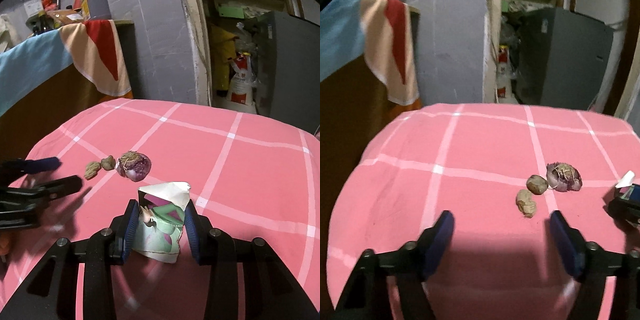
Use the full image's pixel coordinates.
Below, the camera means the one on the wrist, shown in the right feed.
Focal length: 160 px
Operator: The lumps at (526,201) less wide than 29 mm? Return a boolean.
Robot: True
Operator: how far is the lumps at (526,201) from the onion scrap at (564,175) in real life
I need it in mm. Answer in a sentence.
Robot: The distance separating the onion scrap at (564,175) and the lumps at (526,201) is roughly 48 mm.
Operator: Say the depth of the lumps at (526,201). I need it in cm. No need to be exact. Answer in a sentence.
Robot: The lumps at (526,201) appears at a camera distance of 13 cm.
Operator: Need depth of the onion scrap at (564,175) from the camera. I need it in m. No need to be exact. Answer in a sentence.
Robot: The z-distance from the camera to the onion scrap at (564,175) is 0.15 m.
